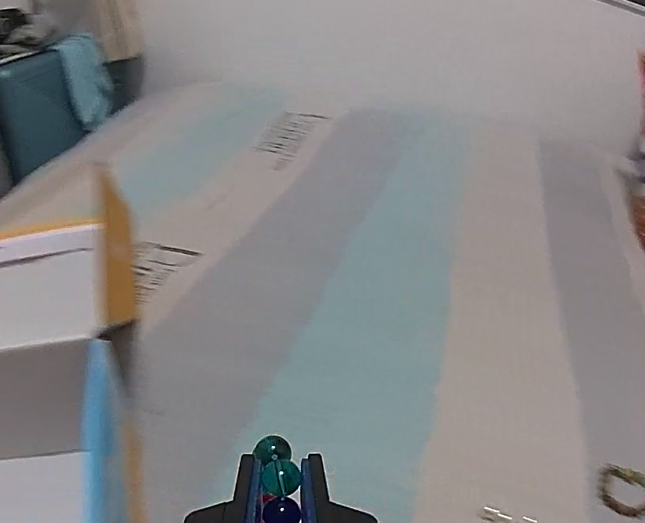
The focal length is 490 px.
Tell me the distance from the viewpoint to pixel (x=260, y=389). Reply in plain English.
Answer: Pixel (x=260, y=389) appears at a camera distance of 42.6 centimetres.
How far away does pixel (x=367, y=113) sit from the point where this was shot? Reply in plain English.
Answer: In camera coordinates, pixel (x=367, y=113) has a depth of 112.0 centimetres.
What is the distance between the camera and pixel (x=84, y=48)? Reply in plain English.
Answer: Pixel (x=84, y=48) lies at roughly 106.8 centimetres from the camera.
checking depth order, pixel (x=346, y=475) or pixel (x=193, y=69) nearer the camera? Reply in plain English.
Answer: Between pixel (x=346, y=475) and pixel (x=193, y=69), the one closer to the camera is pixel (x=346, y=475).
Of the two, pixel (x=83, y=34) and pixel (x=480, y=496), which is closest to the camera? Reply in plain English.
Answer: The nearer to the camera, of pixel (x=83, y=34) and pixel (x=480, y=496), is pixel (x=480, y=496).
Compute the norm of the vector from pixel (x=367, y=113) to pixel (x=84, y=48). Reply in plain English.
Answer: The distance of pixel (x=367, y=113) from pixel (x=84, y=48) is about 73.0 centimetres.
